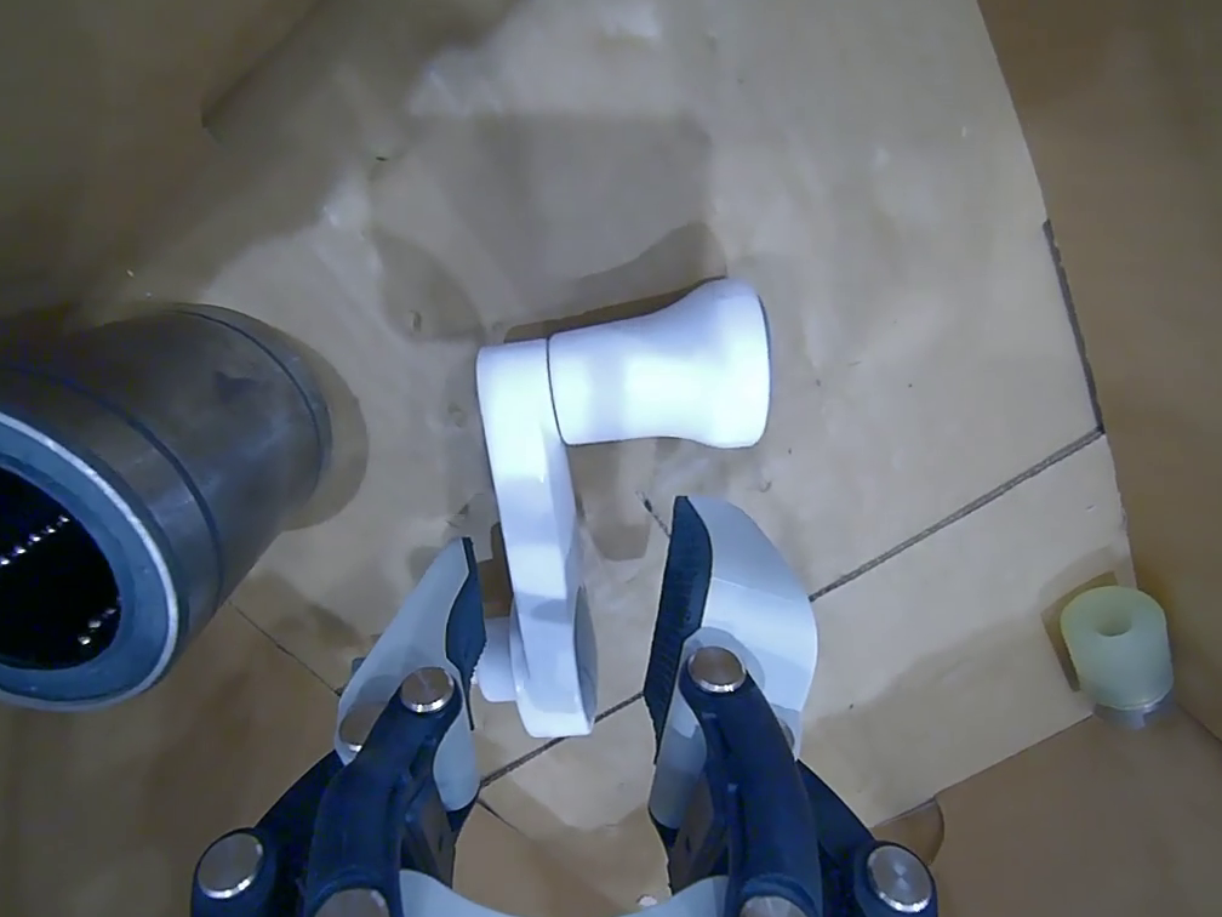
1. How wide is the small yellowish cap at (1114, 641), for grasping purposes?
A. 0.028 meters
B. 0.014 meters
A
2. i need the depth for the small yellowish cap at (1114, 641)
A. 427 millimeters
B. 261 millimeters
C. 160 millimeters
C
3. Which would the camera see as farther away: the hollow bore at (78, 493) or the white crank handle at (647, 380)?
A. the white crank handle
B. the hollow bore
A
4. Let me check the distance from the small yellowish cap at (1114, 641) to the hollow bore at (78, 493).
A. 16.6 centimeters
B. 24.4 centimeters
B
